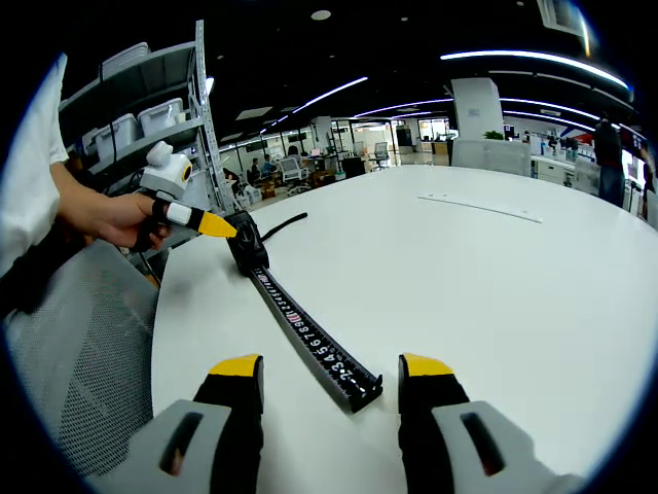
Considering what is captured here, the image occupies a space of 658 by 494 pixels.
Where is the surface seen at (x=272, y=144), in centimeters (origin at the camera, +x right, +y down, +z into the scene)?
(-165.6, -302.1, 530.9)

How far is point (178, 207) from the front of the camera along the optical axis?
0.719 ft

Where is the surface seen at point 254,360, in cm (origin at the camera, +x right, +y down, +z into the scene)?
(-4.0, 5.4, 9.6)

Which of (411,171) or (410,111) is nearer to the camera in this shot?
(411,171)

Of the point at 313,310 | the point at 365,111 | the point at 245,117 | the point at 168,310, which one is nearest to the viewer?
the point at 313,310

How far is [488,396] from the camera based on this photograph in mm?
90

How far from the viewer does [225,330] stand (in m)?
0.199

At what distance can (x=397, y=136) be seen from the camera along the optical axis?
5096mm

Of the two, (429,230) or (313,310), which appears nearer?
(313,310)

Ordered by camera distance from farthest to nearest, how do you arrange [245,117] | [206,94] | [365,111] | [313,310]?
[365,111] > [245,117] > [206,94] > [313,310]

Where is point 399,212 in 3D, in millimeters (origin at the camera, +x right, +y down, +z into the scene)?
(131, -82, 409)

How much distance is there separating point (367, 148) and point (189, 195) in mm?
5230

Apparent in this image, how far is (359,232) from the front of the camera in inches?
14.12

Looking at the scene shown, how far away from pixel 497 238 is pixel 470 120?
5.119m

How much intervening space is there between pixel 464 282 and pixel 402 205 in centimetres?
28.7

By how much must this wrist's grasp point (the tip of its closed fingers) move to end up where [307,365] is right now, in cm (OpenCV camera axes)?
(-2.3, 2.4, 2.6)

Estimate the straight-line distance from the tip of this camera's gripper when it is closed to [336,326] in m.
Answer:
0.059

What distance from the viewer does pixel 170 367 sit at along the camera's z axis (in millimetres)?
153

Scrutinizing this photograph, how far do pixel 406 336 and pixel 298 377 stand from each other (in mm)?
90

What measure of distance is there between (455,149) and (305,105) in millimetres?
5260

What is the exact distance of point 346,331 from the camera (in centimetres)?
17.6

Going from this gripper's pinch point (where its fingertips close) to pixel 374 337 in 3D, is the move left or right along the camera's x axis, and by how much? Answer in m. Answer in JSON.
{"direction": "right", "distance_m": 0.030}

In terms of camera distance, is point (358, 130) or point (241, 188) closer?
point (241, 188)

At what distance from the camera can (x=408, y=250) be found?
0.902 ft

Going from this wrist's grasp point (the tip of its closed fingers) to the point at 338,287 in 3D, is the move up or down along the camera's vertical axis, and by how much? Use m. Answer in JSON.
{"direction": "up", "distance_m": 0.025}

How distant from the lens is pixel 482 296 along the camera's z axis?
0.170 m

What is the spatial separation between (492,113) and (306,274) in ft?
17.522
